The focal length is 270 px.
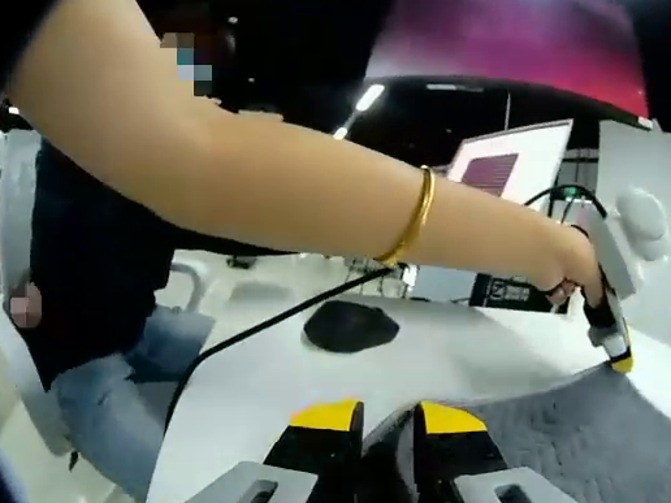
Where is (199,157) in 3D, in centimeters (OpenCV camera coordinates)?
(-7.0, -4.8, 12.3)

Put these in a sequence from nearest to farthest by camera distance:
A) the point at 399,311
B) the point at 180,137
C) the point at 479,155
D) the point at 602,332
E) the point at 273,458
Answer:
the point at 273,458 → the point at 180,137 → the point at 602,332 → the point at 399,311 → the point at 479,155

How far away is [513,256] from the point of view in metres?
0.154

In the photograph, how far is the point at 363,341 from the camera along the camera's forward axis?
0.248 metres

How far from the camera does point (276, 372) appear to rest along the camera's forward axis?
7.48 inches

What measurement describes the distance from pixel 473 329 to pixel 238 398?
12.91 inches

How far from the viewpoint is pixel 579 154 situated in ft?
7.931

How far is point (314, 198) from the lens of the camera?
0.452ft

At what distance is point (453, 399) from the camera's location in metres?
0.176

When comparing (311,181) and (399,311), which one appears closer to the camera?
(311,181)

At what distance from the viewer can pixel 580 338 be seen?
13.88 inches

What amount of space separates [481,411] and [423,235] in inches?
5.28

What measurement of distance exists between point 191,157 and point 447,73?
53.0cm

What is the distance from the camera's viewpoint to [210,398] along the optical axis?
0.144 metres

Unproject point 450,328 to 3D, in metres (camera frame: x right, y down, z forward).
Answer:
(0.155, 0.104, 0.340)

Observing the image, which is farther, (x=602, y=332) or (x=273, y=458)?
(x=602, y=332)

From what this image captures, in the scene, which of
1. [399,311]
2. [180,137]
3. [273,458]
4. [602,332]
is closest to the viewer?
[273,458]

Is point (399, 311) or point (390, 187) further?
point (399, 311)

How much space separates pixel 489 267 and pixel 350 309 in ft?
0.473

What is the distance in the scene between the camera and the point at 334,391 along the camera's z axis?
17.7 centimetres

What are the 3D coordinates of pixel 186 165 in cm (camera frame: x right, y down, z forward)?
(-7.7, -4.5, 12.2)

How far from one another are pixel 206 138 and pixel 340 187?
0.076 meters

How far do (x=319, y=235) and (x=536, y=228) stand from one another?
14.2 cm
